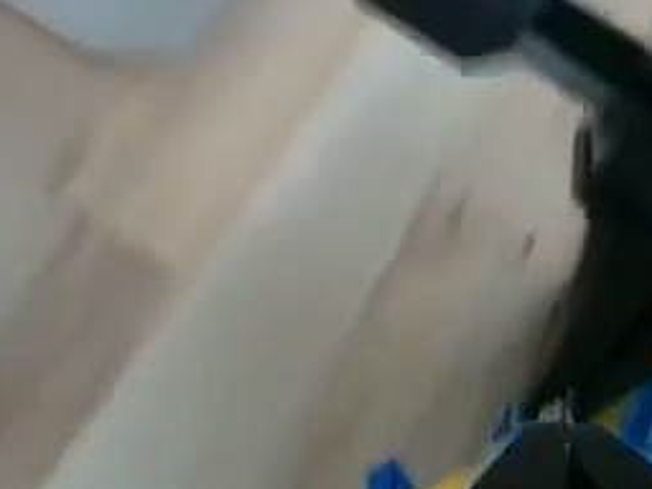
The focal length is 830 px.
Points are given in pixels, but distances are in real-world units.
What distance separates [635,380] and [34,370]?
0.493 ft

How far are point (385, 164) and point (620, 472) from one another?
0.200 m

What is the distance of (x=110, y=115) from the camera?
0.248 meters

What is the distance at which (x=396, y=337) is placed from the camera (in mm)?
249

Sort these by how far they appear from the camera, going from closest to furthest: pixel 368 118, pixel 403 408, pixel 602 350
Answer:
pixel 602 350 → pixel 403 408 → pixel 368 118

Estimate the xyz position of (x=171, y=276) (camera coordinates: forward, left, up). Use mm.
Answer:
(235, 40, -9)

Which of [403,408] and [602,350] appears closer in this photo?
[602,350]

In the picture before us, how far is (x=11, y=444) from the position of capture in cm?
20.4

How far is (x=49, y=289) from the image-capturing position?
0.730ft

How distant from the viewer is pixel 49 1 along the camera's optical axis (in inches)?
9.16

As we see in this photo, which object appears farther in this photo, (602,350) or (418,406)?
(418,406)

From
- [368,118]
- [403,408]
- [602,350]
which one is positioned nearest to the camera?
[602,350]

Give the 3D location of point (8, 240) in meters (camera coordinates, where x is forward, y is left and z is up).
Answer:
(0.225, 0.077, 0.000)

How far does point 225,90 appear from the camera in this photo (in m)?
0.264

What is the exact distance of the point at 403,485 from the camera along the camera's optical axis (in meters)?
0.229

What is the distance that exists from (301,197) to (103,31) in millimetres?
69

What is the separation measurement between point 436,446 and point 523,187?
103mm

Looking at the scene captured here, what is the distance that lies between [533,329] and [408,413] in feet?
0.186

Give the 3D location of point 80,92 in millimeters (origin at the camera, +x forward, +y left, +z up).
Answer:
(247, 65, 41)

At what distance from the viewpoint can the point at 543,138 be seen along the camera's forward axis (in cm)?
30.3

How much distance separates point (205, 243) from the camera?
0.794 feet

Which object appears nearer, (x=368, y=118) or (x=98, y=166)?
(x=98, y=166)
